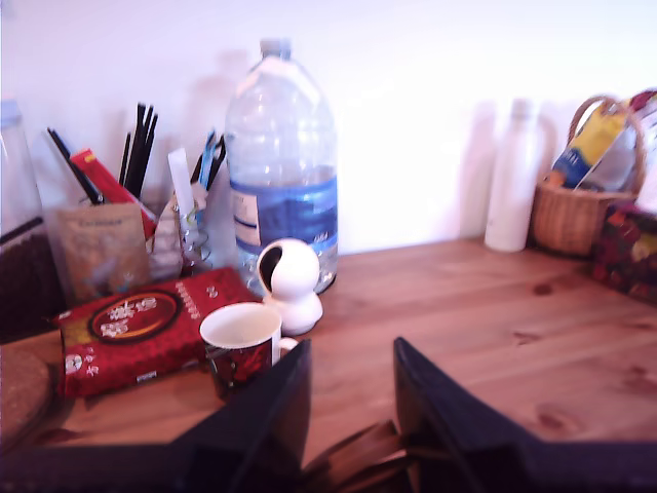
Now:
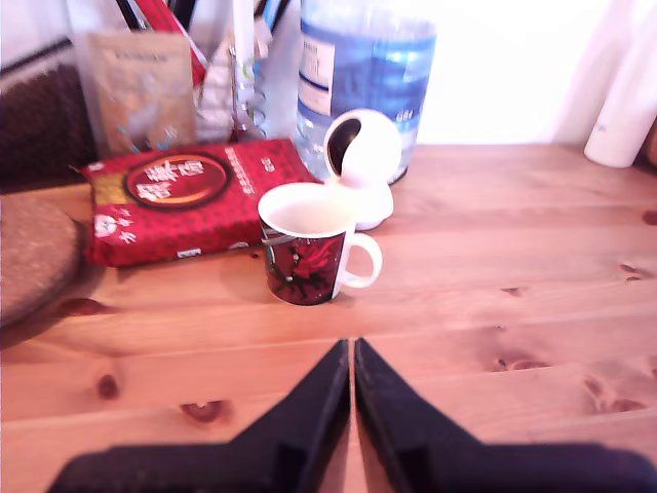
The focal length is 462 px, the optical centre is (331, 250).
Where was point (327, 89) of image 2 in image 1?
[255, 226]
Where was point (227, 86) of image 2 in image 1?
[174, 234]
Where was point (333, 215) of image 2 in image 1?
[262, 326]
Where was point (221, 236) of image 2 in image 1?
[173, 358]
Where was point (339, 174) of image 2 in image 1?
[270, 291]
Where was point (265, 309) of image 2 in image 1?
hidden
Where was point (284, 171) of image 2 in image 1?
[226, 294]
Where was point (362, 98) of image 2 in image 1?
[284, 229]
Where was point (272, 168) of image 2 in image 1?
[215, 294]
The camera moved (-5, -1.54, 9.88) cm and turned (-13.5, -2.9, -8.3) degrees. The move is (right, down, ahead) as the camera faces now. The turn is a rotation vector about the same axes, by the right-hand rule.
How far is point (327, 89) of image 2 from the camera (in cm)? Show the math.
Same point in image 1: (255, 226)
Lens distortion: small
Corrected for the turn = (255, 226) rotated by (13.5, 2.9, 8.3) degrees = (289, 105)
Shift in x = 289 − 327 = -38 px
Pixels from centre = 289 − 331 = -42 px
Depth = (focal length × move right − pixels from centre × move ahead) / shift = (462 × (-5) − (-42) × 9.88) / (-38) = (-2310 − (-414.96)) / (-38) = -1895.04 / (-38) = 49.9 cm
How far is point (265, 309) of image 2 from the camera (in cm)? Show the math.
Same point in image 1: hidden, so can't triangulate
Estimated depth ≈ 38.8 cm
